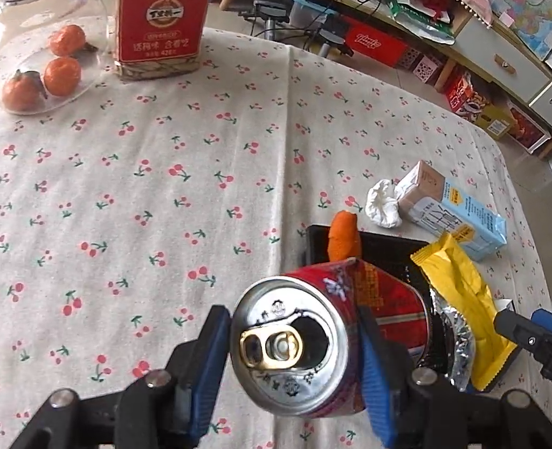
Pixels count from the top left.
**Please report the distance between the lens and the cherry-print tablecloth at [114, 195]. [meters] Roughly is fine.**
0.22

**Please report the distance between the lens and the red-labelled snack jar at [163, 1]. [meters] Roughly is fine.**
0.22

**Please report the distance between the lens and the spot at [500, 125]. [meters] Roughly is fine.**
1.08

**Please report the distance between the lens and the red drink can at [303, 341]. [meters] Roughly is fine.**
0.09

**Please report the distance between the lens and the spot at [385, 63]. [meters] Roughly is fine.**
1.11

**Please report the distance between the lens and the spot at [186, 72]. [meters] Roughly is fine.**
0.31

